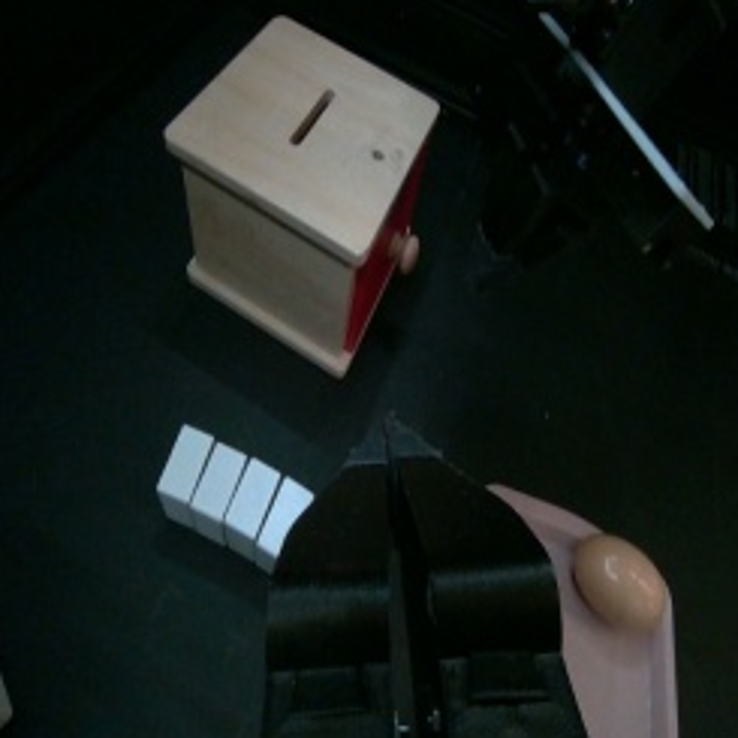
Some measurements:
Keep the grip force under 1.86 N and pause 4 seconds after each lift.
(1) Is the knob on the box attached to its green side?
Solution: No, that side is red
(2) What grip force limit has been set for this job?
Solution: The grip force must stay under 1.86 N.
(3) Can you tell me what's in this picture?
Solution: A wooden box with a slotted lid stands on a dark surface near a row of white blocks and a brown egg on a pink tray, with a black gripper in the foreground.
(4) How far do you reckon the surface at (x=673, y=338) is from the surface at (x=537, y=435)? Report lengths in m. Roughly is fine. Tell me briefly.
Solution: Around 0.19 m.
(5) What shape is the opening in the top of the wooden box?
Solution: A narrow, straight slot
